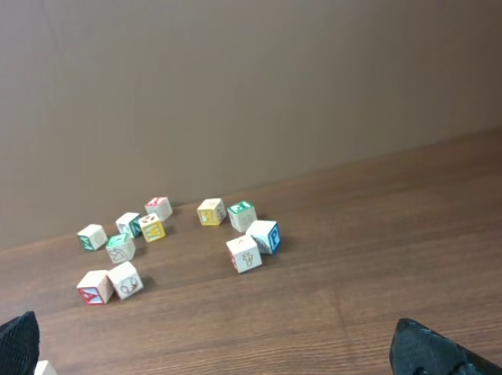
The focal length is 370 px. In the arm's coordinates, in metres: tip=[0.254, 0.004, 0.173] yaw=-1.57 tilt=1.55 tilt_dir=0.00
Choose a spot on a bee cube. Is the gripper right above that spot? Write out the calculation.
Bee cube: pixel (243, 247)
Where the gripper would land: below the picture
Gap right in the picture ≈ -0.010 m
Gap up in the picture ≈ 0.290 m
Picture right, in the arm's axes = (cos(yaw), sin(yaw)) = (cos(-1.57), sin(-1.57)) = (0.001, -1.000)
Picture up, in the arm's axes = (-sin(yaw), cos(yaw)) = (1.000, 0.001)
Move = gap right × picture right + gap up × picture up = -0.010 × (0.001, -1.000) + 0.290 × (1.000, 0.001) = (0.290, 0.010) m
New position = tip + move = (0.254, 0.004) + (0.290, 0.010) = (0.544, 0.014) m
Length of the move = √(0.290² + 0.010²) = 0.290 m
Lined up (within 0.02 m)? 0.290 ≥ 0.02, so no
